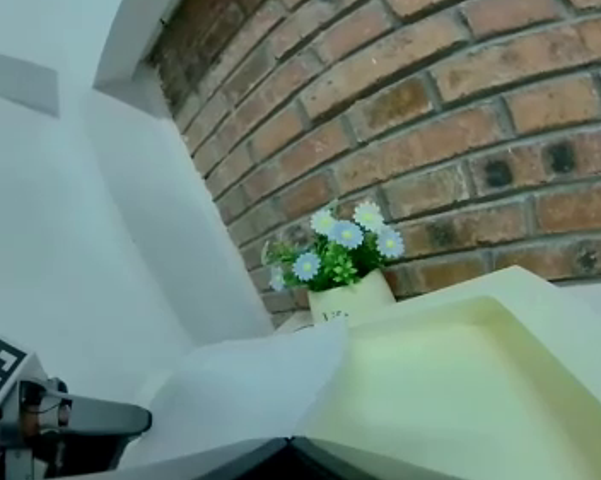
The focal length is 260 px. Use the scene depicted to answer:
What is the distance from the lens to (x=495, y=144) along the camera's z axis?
0.264 m

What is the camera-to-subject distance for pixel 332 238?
285 millimetres

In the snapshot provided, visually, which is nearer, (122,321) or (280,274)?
(280,274)

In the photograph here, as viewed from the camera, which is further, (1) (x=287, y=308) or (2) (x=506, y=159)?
(1) (x=287, y=308)

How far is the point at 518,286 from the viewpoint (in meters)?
0.196

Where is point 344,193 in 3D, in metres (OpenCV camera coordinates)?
(0.065, -0.070, 0.398)

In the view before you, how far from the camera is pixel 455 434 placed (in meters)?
0.138

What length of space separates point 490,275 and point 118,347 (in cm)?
57.3

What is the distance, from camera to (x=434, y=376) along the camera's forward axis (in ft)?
0.671

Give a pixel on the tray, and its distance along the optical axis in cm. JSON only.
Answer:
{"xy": [509, 409], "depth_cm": 13.5}

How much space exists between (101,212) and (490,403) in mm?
627

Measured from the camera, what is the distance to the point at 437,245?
336mm

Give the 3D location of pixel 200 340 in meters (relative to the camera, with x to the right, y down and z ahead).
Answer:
(-0.209, 0.201, 0.482)

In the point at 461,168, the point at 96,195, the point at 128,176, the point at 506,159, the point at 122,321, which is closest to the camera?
the point at 506,159

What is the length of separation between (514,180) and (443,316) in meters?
0.182

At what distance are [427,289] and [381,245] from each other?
0.125m

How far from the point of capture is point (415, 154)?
32.3 cm

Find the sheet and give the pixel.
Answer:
(245, 373)

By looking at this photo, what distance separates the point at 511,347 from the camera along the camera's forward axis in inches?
7.00
